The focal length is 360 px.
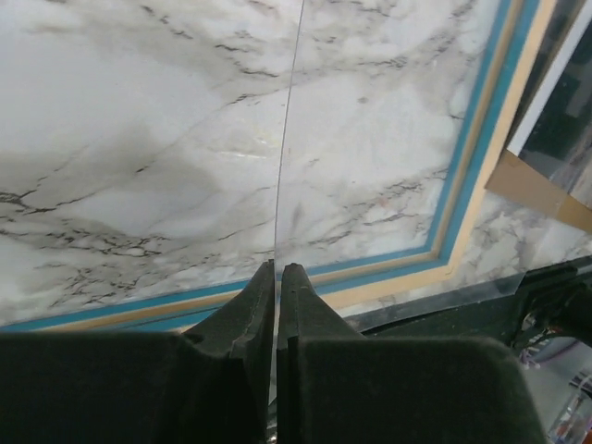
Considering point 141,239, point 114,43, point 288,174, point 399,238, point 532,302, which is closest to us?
point 114,43

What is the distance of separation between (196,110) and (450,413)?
0.149 metres

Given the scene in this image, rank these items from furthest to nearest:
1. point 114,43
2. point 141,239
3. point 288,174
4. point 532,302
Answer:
point 532,302, point 288,174, point 141,239, point 114,43

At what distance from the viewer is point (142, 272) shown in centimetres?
17.1

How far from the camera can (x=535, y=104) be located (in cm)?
23.0

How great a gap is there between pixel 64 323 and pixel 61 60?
11.0 centimetres

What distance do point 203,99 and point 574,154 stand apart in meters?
0.307

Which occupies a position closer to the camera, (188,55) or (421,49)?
(188,55)

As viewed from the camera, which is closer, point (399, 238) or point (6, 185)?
point (6, 185)

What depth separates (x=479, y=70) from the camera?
0.723ft

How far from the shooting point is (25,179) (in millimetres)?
133

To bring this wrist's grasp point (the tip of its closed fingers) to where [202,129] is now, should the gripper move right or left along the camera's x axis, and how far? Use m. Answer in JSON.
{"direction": "left", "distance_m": 0.035}

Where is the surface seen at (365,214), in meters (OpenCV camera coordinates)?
(0.042, -0.008, 0.227)

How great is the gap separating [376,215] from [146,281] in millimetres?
140

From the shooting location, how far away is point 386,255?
254 mm

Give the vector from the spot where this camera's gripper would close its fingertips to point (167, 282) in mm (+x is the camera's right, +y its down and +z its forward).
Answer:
(-59, 9, 31)

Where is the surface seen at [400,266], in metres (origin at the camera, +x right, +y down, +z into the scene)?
(0.071, 0.028, 0.251)

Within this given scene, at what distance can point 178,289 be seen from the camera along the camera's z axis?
0.185 meters

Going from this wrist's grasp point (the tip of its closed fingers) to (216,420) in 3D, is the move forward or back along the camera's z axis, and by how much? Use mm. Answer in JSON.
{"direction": "back", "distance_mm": 91}

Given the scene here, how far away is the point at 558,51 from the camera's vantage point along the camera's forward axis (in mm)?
222

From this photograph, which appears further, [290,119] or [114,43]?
[290,119]

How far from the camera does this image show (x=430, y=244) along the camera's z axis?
268 millimetres

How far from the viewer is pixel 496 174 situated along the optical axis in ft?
0.793

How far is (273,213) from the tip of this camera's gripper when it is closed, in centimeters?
5.1

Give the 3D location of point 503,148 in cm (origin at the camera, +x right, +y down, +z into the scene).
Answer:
(13.3, -5.0, 23.3)

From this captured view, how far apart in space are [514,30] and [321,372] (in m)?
0.242

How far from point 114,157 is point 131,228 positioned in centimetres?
3.3
